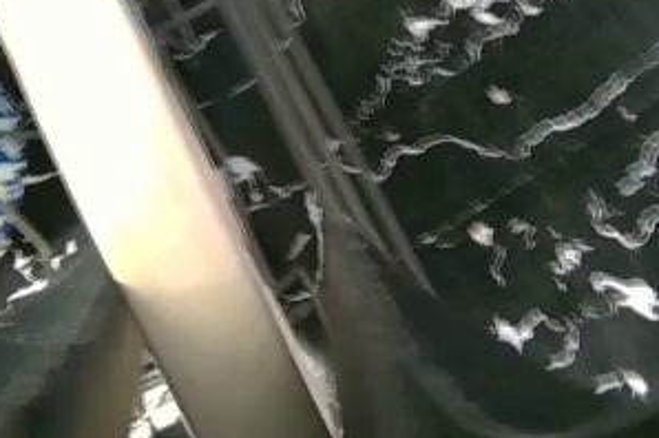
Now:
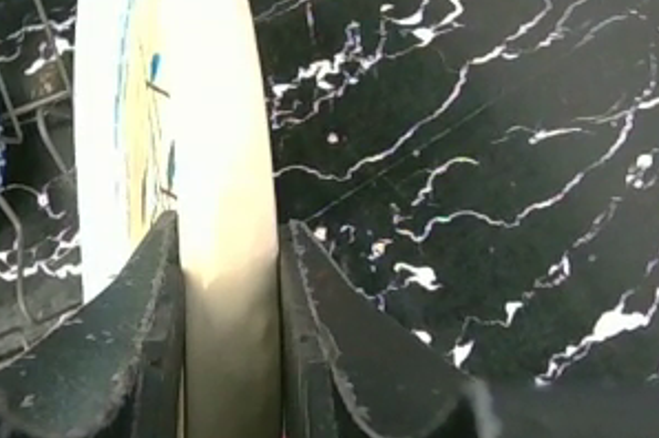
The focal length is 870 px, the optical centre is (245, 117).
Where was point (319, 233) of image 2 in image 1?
[483, 235]
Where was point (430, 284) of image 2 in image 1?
[650, 311]
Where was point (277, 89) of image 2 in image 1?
[417, 28]
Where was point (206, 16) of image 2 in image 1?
moved
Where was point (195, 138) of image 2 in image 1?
moved
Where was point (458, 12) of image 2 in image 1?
out of view
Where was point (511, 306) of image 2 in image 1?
out of view
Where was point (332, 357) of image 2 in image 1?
on the gripper
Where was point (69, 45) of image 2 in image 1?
out of view
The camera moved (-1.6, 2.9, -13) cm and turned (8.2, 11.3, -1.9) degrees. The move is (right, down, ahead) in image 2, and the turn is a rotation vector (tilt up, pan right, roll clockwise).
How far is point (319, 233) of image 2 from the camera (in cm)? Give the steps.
Match in image 1: (483, 235)
Lens distortion: small
With the camera's turn undone = (483, 235) rotated by (-8.2, -11.3, 1.9) degrees = (304, 364)
Parallax in y = 364 − 233 = 131 px
Pixels from centre = 364 − 117 = 247 px
Depth = (focal length × move down − pixels from centre × move ahead) / parallax = (870 × 2.9 − 247 × (-13)) / 131 = (2523 − (-3211)) / 131 = 5734 / 131 = 43.8 cm
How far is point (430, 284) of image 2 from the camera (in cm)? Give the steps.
Match in image 1: (650, 311)
Lens distortion: small
With the camera's turn undone = (650, 311) rotated by (-8.2, -11.3, 1.9) degrees = (460, 439)
Parallax in y = 439 − 284 = 155 px
Pixels from centre = 439 − 117 = 322 px
Depth = (focal length × move down − pixels from centre × move ahead) / parallax = (870 × 2.9 − 322 × (-13)) / 155 = (2523 − (-4186)) / 155 = 6709 / 155 = 43.3 cm
